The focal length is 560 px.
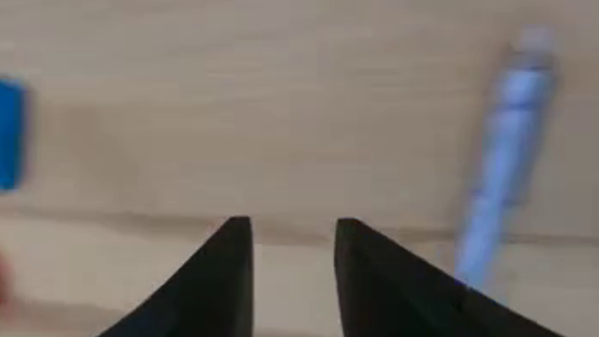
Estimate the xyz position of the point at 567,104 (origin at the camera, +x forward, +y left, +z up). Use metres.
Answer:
(0.180, -0.081, 0.020)

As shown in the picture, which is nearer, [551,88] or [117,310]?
[551,88]

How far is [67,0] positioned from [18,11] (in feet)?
0.081

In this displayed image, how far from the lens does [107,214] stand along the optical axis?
0.233 metres

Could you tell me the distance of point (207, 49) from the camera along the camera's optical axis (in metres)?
0.200

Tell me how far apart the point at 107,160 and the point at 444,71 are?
0.440 ft

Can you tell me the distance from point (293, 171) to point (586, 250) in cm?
9.8

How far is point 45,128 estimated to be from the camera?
227mm

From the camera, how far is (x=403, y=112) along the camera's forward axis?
19.2cm

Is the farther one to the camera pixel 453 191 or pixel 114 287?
pixel 114 287

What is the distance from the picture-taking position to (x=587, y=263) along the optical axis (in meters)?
0.194

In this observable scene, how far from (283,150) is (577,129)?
94 mm

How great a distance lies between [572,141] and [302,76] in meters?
0.087

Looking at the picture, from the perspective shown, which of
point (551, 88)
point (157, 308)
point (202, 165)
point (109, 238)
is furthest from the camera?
point (109, 238)

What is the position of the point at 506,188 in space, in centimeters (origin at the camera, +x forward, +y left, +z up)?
(19.1, -6.6, -0.6)

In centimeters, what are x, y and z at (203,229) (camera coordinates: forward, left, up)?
(22.4, 3.9, -2.4)

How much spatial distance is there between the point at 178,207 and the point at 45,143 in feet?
0.213

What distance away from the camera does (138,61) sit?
208mm

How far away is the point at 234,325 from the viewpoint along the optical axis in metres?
0.072

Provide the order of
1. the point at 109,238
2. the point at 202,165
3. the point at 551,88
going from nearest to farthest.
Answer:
the point at 551,88
the point at 202,165
the point at 109,238

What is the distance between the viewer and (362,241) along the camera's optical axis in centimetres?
9.5

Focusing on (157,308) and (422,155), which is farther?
(422,155)

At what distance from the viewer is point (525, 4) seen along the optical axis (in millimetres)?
174
